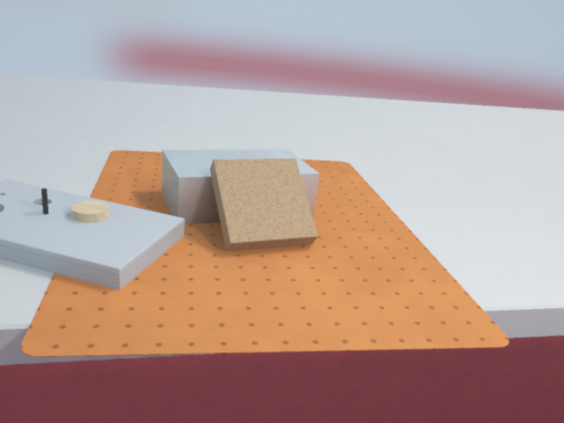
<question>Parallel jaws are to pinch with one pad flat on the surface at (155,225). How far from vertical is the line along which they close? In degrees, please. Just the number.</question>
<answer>0</answer>
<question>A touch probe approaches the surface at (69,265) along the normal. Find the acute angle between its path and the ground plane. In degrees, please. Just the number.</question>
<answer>0</answer>
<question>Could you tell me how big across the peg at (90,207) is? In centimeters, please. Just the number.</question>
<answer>3</answer>
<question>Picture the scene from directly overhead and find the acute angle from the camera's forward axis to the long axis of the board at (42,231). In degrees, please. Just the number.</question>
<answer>76</answer>
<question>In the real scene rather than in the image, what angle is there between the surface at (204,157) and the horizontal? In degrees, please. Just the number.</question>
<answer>0</answer>
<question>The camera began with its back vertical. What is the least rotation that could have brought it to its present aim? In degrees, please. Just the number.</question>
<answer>22</answer>
